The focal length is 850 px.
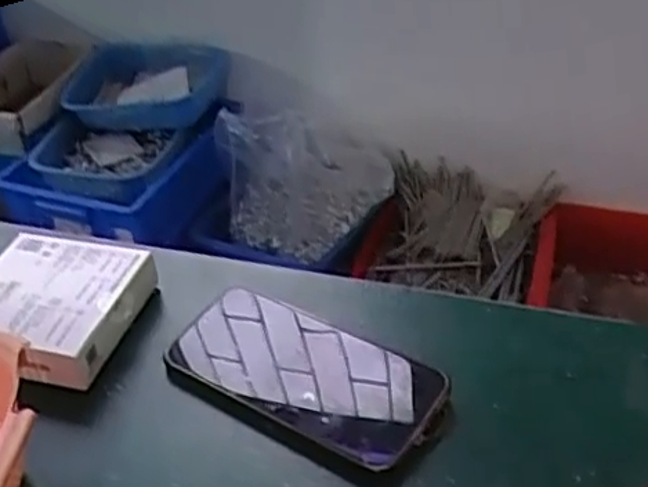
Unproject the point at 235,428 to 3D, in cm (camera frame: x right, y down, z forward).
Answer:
(-4.9, 10.1, 46.4)

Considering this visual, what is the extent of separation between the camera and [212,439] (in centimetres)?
46.4

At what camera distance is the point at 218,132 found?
4.504 ft

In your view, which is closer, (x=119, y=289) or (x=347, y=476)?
(x=347, y=476)

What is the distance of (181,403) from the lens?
487mm

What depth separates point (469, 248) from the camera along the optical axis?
1404mm

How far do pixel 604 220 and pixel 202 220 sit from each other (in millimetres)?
728

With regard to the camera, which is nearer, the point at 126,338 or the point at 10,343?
the point at 10,343

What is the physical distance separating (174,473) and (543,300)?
118.3 centimetres

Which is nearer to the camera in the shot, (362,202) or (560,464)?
(560,464)

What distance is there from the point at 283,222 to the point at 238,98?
0.765ft

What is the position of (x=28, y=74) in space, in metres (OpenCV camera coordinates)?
(-0.530, -0.303, 1.503)

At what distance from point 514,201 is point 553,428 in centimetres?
120.1

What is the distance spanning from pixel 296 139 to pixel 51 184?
0.406m

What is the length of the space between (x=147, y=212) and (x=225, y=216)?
0.465 feet

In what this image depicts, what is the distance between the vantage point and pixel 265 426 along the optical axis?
46.2 cm

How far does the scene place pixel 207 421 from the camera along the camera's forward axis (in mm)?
475

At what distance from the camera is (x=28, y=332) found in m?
0.485

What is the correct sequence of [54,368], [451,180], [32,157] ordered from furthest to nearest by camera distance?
[451,180] → [32,157] → [54,368]

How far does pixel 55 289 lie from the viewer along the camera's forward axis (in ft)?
1.696

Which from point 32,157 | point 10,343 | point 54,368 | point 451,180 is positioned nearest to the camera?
point 10,343

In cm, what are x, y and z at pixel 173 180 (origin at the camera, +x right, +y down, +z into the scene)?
(-24.9, -10.4, 139.1)

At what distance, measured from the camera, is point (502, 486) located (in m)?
0.435
